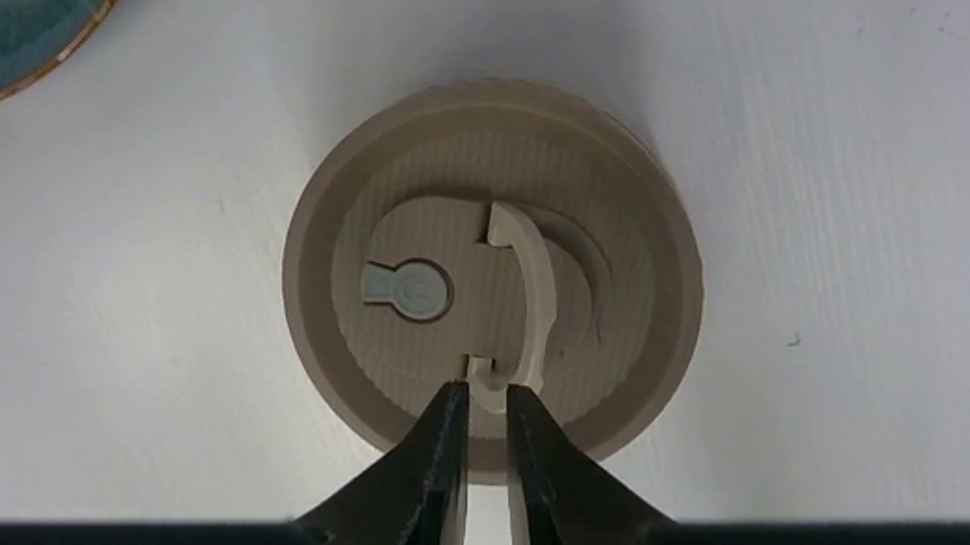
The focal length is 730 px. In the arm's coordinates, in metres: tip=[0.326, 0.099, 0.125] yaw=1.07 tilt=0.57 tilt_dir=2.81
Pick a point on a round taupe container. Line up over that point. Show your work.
Round taupe container: pixel (405, 191)
Going straight down, the gripper lands at: (506, 319)
Error right in the image ~ -0.027 m
Error up in the image ~ 0.034 m
Image right, in the arm's axes = (cos(yaw), sin(yaw)) = (cos(1.07), sin(1.07)) = (0.480, 0.877)
Image up, in the arm's axes = (-sin(yaw), cos(yaw)) = (-0.877, 0.480)
Move = error right * image right + error up * image up = -0.027 * (0.480, 0.877) + 0.034 * (-0.877, 0.480) = (-0.043, -0.007) m
Goal = tip + move = (0.326, 0.099) + (-0.043, -0.007) = (0.283, 0.092) m
Distance to move = sqrt((-0.043)**2 + (-0.007)**2) = 0.044 m
Already lined up (within 0.02 m)? 0.044 >= 0.02, so no
